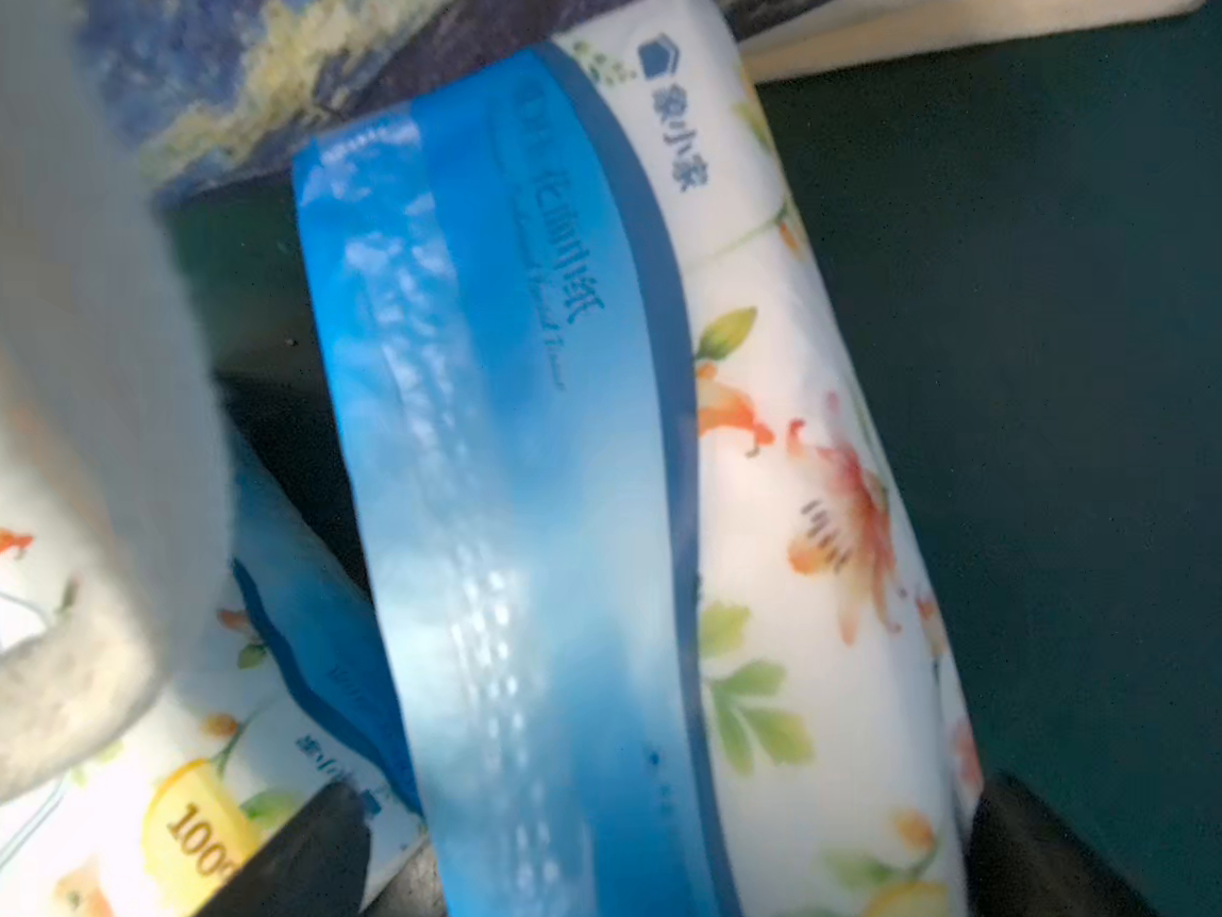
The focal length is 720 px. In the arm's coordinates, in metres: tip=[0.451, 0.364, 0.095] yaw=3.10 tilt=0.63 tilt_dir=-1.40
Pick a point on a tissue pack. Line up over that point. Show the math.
Tissue pack: pixel (569, 483)
Where the gripper would land: (649, 847)
Offset right in the image ≈ -0.008 m
Offset up in the image ≈ 0.043 m
Image right, in the arm's axes = (cos(yaw), sin(yaw)) = (cos(3.10), sin(3.10)) = (-0.999, 0.042)
Image up, in the arm's axes = (-sin(yaw), cos(yaw)) = (-0.042, -0.999)
Move = offset right * image right + offset up * image up = -0.008 * (-0.999, 0.042) + 0.043 * (-0.042, -0.999) = (0.006, -0.043) m
Target = tip + move = (0.451, 0.364) + (0.006, -0.043) = (0.457, 0.321) m
Length of the move = sqrt(0.006^2 + (-0.043)^2) = 0.043 m
Lined up before moving (within 0.02 m)? 0.043 >= 0.02, so no
